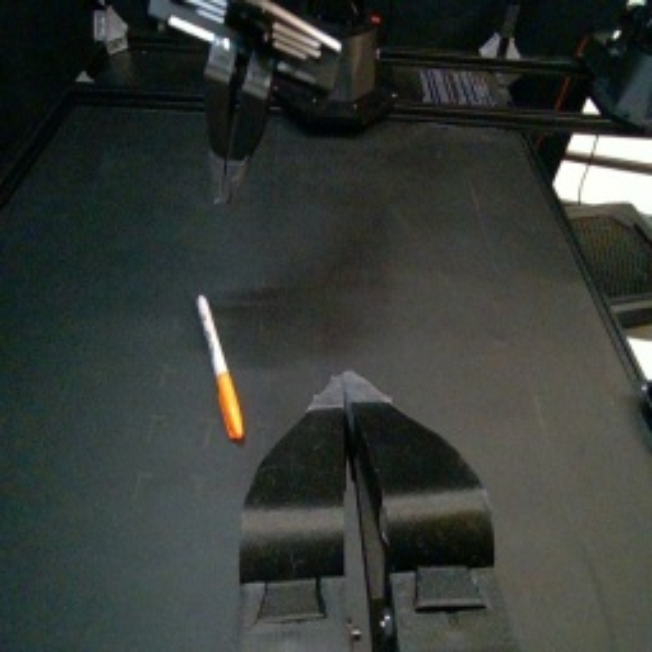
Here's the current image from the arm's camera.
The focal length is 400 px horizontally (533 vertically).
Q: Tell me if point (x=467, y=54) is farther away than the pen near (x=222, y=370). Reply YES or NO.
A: YES.
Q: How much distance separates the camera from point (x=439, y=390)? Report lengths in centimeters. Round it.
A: 39 centimeters.
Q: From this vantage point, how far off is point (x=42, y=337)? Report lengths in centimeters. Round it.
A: 40 centimeters.
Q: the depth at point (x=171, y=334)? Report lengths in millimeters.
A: 408 millimeters.
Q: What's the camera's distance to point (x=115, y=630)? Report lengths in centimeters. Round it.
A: 27 centimeters.
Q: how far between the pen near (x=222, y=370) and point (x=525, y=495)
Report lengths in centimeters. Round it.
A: 28 centimeters.
